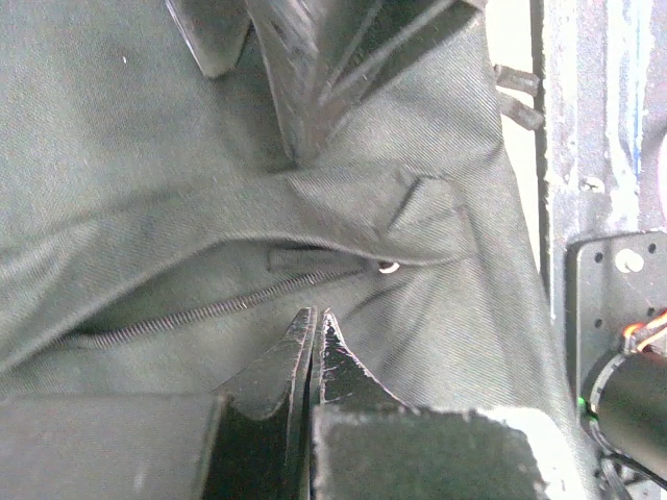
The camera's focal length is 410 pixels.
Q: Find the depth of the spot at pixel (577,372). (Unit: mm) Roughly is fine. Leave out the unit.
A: 242
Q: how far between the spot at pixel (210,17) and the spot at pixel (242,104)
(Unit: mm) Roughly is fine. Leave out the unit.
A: 36
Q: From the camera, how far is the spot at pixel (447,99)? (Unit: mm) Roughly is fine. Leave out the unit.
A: 184
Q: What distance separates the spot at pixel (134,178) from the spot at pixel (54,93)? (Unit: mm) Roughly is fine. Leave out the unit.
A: 43
